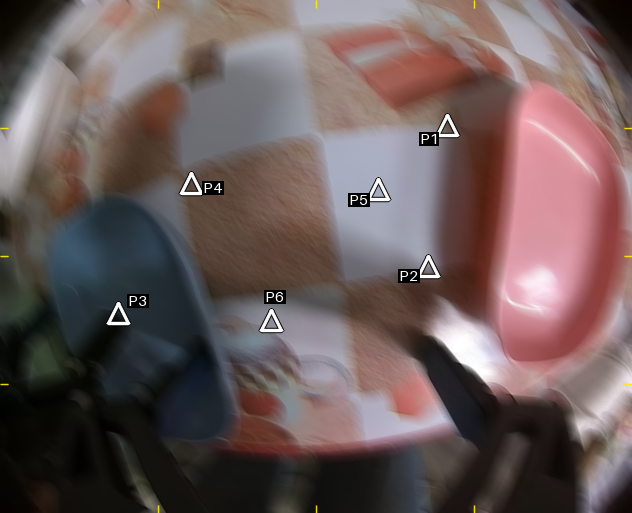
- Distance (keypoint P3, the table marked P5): 161 millimeters.
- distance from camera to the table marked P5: 92 millimeters.
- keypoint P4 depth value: 96 millimeters.
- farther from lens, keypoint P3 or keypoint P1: Keypoint P3.
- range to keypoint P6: 108 millimeters.
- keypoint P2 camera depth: 97 millimeters.
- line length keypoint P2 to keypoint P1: 65 millimeters.
